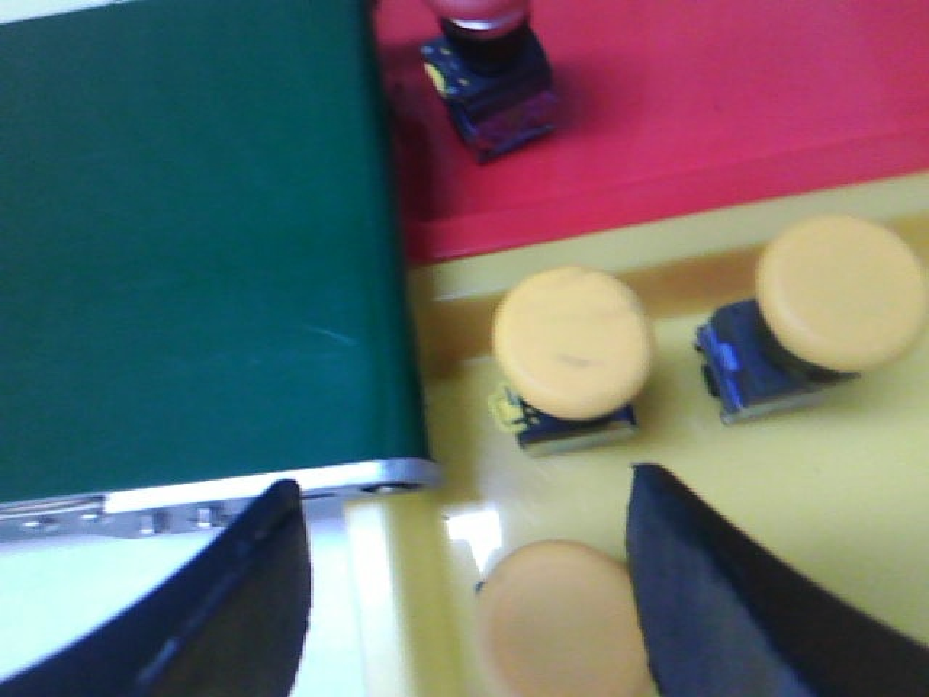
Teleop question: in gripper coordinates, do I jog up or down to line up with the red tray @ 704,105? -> Up.
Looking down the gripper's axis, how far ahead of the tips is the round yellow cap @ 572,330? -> 2.4 inches.
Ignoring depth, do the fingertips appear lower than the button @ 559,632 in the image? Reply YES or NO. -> NO.
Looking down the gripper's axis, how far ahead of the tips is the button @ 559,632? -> 0.8 inches.
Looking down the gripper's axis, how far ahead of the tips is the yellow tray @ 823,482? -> 3.9 inches.
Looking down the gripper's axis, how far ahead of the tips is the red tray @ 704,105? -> 7.6 inches.
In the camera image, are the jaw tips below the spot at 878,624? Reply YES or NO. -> NO.
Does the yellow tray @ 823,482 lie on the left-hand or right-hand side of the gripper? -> Right.
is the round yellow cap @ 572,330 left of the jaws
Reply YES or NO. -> NO.
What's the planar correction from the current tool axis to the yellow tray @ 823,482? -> 4.4 inches right, then 2.1 inches down.
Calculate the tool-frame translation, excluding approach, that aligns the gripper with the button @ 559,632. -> 0.7 inches right, then 1.6 inches down.
